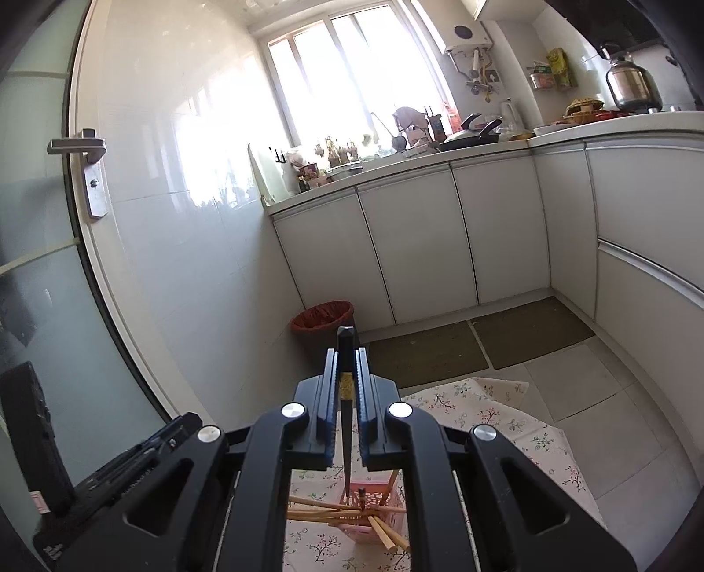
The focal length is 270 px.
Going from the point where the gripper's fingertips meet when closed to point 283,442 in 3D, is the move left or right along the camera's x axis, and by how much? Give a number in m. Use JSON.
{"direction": "left", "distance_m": 0.019}

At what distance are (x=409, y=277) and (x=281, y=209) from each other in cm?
62.8

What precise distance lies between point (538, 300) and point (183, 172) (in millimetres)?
1553

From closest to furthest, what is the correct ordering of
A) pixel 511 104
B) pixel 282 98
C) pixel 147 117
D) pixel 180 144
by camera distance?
pixel 147 117 → pixel 180 144 → pixel 511 104 → pixel 282 98

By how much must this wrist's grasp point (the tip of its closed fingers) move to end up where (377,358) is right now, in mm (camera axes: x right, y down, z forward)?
(134, 263, 1060)

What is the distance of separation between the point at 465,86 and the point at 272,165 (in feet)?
4.149

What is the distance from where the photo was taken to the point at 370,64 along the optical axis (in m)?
1.342

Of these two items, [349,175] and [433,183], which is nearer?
[433,183]

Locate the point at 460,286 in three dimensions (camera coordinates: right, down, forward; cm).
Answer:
(49.8, -2.5, 113.4)

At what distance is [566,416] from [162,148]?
55.16 inches

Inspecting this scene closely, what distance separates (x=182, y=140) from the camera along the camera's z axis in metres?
0.648

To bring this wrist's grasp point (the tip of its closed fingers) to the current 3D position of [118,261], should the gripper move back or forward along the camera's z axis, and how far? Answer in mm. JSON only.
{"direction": "forward", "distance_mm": 197}

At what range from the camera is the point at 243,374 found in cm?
75.8

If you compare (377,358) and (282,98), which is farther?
(282,98)

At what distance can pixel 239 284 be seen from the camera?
0.850 metres

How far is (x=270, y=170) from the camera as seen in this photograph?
1.213 meters

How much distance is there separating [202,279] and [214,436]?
2.364 feet

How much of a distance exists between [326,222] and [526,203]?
0.880m

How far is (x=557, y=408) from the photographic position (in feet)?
1.915

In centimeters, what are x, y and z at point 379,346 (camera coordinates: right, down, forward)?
(15.1, 26.0, 128.1)

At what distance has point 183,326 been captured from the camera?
0.578m

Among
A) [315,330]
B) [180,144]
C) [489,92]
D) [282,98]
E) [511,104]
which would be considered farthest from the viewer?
[282,98]

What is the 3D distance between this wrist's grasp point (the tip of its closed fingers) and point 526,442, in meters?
0.428

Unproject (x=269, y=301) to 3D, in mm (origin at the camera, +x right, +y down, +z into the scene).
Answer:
(-298, 37, 1006)

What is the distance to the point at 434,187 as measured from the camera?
3.270 ft

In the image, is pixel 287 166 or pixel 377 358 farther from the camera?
pixel 287 166

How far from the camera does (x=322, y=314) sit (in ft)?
3.937
